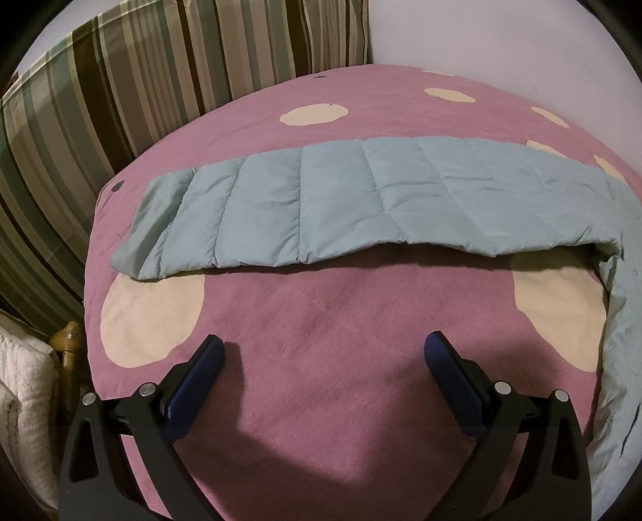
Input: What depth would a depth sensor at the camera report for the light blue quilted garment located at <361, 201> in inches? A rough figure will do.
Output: 6 inches
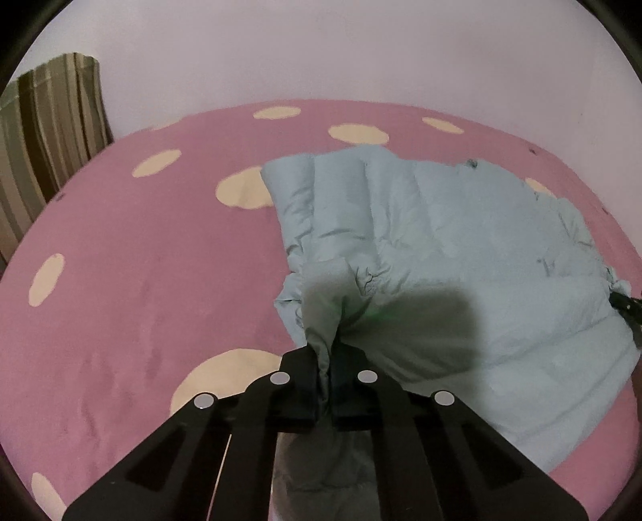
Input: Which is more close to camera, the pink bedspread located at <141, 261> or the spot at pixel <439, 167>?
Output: The pink bedspread located at <141, 261>
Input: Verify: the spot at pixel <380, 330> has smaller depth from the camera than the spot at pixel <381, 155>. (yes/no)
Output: Yes
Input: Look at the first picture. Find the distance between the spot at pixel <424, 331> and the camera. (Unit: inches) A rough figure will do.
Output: 4 inches
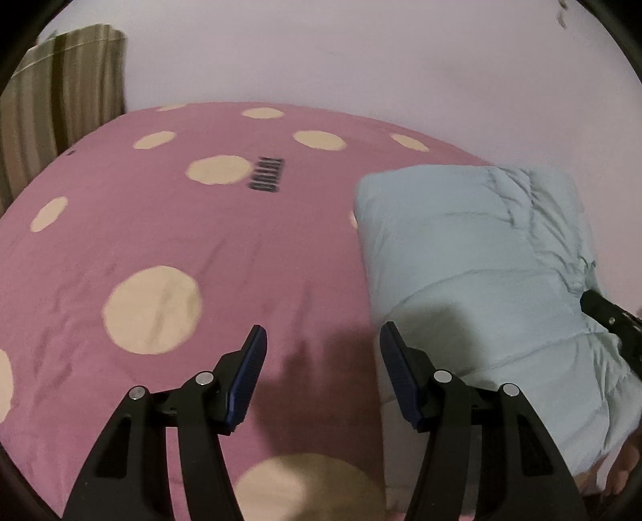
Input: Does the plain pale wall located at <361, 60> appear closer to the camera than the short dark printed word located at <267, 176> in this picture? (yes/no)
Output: No
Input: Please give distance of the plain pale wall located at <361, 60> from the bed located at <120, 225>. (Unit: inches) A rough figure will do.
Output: 28 inches
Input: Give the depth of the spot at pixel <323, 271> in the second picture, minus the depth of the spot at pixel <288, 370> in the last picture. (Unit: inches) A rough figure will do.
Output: -2 inches
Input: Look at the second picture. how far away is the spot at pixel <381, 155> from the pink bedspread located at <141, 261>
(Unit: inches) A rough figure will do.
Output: 11 inches
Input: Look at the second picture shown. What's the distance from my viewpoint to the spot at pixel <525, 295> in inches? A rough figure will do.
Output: 6 inches
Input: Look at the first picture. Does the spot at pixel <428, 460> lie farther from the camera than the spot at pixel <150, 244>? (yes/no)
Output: No
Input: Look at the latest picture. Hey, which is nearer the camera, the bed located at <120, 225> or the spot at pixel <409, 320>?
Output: The spot at pixel <409, 320>
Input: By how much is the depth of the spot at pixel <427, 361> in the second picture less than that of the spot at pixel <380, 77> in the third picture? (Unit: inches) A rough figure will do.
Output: 17 inches
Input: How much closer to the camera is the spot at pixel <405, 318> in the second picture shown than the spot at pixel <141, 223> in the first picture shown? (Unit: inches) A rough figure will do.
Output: 1 inch
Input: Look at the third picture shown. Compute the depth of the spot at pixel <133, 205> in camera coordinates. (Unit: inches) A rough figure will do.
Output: 10 inches
